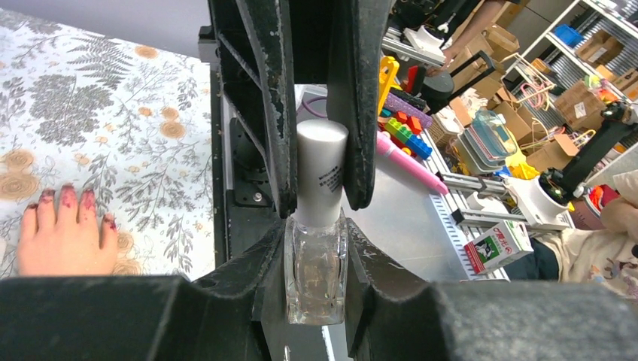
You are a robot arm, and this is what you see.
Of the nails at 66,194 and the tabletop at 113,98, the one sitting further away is the tabletop.
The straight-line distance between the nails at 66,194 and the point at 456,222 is 70.9 cm.
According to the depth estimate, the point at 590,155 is 75.5 cm from the camera.
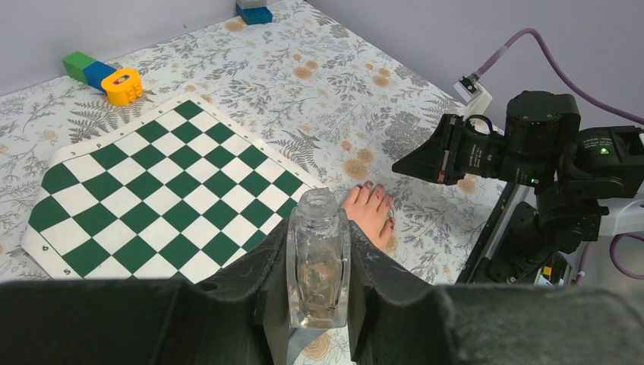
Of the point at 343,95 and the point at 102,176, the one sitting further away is the point at 343,95.
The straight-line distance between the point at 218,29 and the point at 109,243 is 52.8 cm.
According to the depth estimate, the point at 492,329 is 3.1 cm from the camera.
